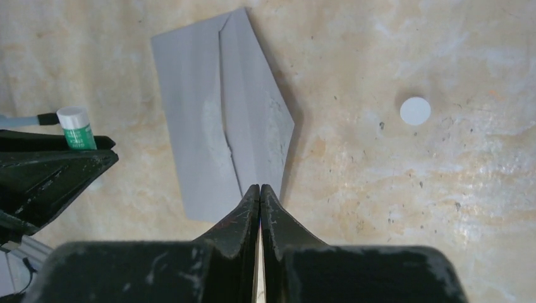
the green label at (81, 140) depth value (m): 0.221
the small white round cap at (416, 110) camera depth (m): 0.191
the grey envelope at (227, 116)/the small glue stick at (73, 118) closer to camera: small glue stick
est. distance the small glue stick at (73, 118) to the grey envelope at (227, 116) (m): 0.133
